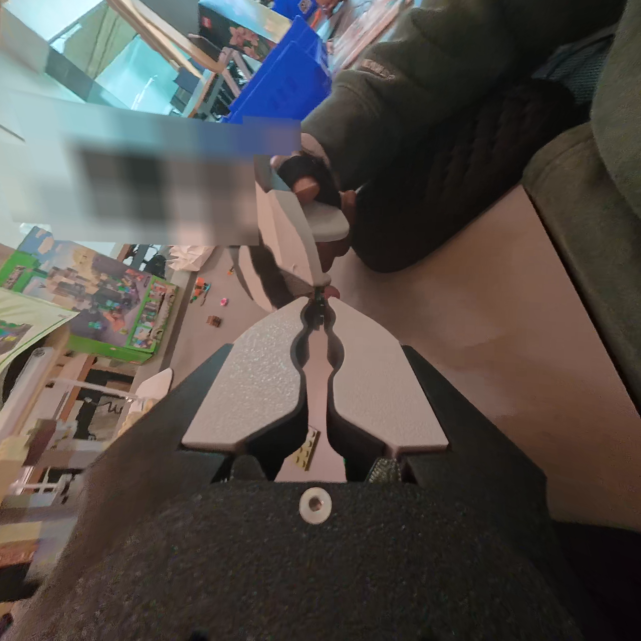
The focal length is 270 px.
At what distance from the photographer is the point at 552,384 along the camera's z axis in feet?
0.462

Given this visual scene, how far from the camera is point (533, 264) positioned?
168 mm

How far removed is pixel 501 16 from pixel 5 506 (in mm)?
506

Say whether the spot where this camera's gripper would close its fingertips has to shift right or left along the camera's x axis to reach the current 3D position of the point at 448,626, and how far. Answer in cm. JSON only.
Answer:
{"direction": "right", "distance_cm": 1.9}

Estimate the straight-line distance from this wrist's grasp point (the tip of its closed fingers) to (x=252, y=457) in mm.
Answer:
94

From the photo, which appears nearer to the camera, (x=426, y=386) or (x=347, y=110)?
(x=426, y=386)

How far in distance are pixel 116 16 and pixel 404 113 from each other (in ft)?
23.059

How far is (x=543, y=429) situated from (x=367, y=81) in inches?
10.45

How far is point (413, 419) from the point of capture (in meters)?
0.070

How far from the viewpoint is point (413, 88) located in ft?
0.697

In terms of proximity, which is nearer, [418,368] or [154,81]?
[418,368]

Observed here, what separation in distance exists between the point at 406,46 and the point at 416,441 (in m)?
0.275

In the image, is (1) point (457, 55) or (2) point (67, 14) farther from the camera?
(2) point (67, 14)

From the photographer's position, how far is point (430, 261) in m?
0.220

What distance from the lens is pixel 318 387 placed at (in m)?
0.245

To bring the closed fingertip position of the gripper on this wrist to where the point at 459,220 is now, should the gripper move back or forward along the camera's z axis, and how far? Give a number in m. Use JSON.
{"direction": "forward", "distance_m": 0.062}

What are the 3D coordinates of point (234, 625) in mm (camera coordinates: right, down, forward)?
(-12, 42, 37)

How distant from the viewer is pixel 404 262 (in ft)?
0.744

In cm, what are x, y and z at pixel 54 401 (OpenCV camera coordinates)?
(-146.1, 44.3, 147.8)

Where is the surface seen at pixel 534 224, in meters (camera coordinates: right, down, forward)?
(0.141, -0.063, 0.177)

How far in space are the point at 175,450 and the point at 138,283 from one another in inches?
26.61

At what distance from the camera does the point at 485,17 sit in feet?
0.609

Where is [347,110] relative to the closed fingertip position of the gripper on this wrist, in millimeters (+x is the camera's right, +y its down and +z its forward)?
(23, -160, 73)

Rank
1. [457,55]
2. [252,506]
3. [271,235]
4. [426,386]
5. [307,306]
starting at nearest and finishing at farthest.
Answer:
[252,506]
[426,386]
[307,306]
[271,235]
[457,55]

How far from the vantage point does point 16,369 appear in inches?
14.90

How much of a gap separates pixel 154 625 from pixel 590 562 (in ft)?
0.482

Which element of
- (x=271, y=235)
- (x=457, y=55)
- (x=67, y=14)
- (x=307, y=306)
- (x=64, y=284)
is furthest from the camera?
(x=67, y=14)
